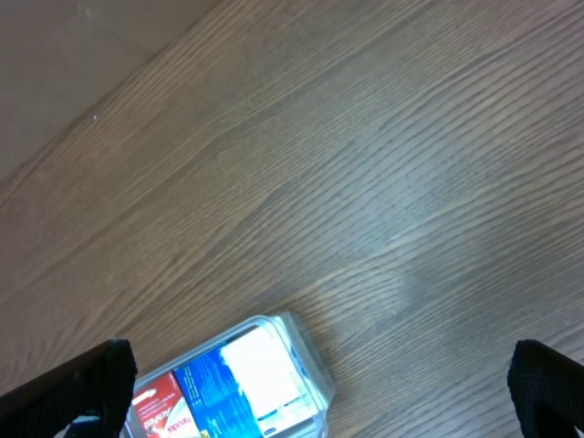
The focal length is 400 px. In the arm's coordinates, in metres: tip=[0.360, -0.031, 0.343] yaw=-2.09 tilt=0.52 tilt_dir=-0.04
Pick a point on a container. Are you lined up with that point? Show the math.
Container: at (245, 387)
Spot straight below the gripper: (400, 257)
Offset right in the picture ≈ -0.165 m
Offset up in the picture ≈ -0.144 m
Picture right, in the arm's axes = (cos(yaw), sin(yaw)) = (cos(-2.09), sin(-2.09)) = (-0.496, -0.868)
Picture up, in the arm's axes = (-sin(yaw), cos(yaw)) = (0.868, -0.496)
Move = offset right * picture right + offset up * picture up = -0.165 * (-0.496, -0.868) + (-0.144) * (0.868, -0.496) = (-0.043, 0.215) m
Goal = tip + move = (0.360, -0.031) + (-0.043, 0.215) = (0.317, 0.184) m
Length of the move = sqrt((-0.043)^2 + 0.215^2) = 0.219 m
Lined up (within 0.02 m)? 0.219 >= 0.02, so no
